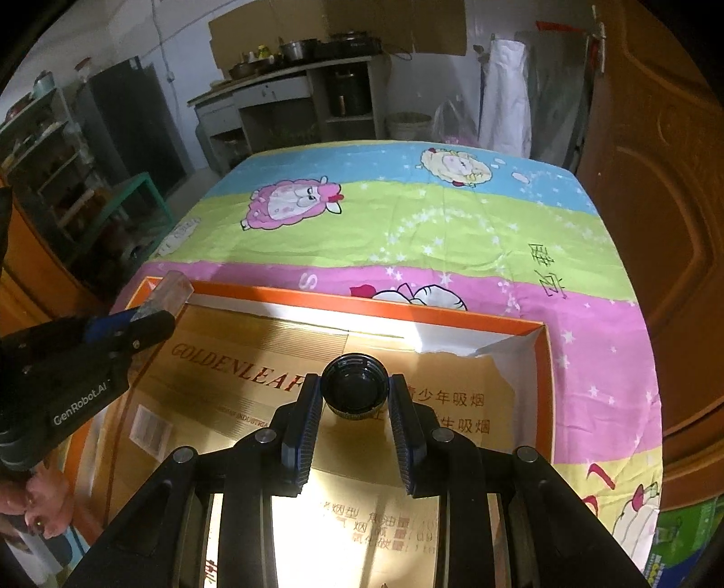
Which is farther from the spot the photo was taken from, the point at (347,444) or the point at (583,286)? the point at (583,286)
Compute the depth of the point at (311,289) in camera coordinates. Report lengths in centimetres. 20.5 cm
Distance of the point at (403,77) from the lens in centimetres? 129.6 cm
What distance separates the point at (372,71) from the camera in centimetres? 101.8 cm
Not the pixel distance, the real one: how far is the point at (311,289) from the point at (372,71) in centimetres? 143.1 cm
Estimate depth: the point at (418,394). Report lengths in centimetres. 14.4 cm
